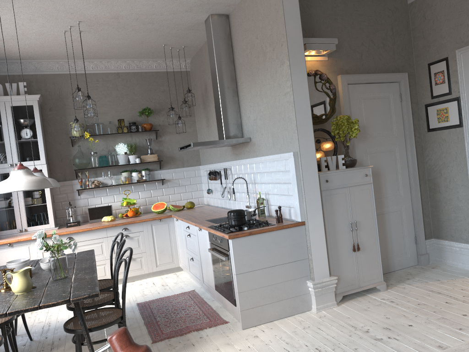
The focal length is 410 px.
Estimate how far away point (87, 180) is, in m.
6.139
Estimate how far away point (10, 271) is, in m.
2.976
